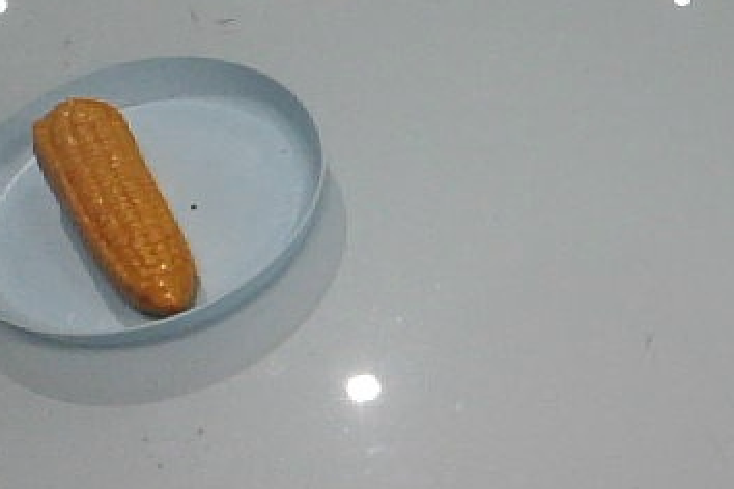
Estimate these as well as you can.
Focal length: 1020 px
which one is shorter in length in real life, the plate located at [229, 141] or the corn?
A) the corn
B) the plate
A

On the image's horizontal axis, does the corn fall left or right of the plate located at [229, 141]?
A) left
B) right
A

